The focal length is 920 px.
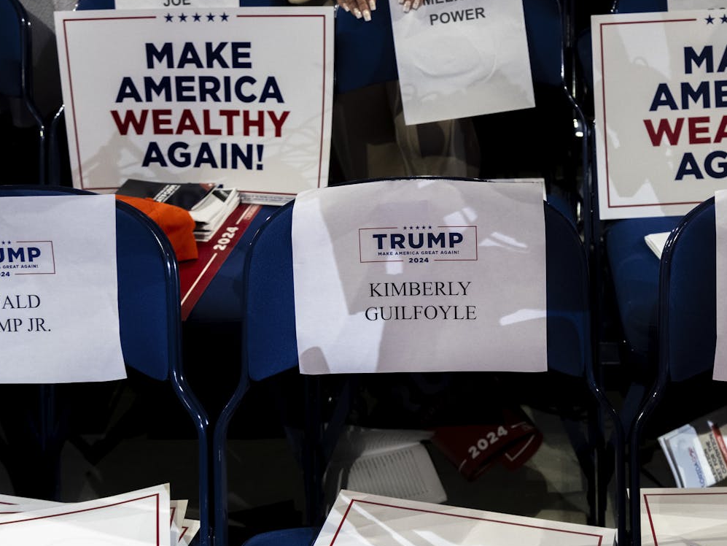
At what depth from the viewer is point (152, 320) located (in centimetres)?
152

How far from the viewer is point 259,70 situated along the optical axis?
216 centimetres

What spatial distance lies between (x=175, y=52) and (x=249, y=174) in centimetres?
33

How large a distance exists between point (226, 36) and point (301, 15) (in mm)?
182

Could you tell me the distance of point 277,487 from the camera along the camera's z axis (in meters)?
2.20

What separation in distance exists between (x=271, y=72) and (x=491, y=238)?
0.95m

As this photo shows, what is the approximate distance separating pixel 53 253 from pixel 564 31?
136 cm

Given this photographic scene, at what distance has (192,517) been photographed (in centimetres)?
212

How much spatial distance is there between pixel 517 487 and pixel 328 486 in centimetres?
45

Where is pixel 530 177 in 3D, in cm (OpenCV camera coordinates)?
(54, -31, 298)

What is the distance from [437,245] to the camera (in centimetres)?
143

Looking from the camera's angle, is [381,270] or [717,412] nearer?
[381,270]

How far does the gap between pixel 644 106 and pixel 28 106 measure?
147 cm

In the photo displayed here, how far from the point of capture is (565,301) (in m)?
1.44

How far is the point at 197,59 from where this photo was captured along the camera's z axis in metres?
2.17

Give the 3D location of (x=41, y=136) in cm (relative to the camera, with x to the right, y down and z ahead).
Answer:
(-77, -33, 225)

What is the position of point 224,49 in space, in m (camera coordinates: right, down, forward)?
(-0.32, -0.52, 2.16)

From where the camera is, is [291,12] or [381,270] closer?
[381,270]

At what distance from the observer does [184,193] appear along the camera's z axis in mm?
2089

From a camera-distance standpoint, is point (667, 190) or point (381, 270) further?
point (667, 190)

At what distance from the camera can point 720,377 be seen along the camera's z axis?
1.42 metres
